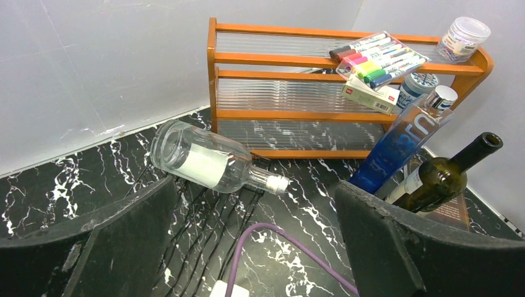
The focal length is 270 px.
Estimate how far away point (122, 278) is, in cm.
9.3
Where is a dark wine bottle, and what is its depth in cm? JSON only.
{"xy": [434, 182], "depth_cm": 44.8}
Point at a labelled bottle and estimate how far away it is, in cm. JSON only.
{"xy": [194, 154], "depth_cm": 45.7}
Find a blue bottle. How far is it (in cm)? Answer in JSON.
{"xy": [427, 114], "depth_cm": 41.3}
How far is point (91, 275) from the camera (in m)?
0.075
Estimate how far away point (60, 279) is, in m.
0.064
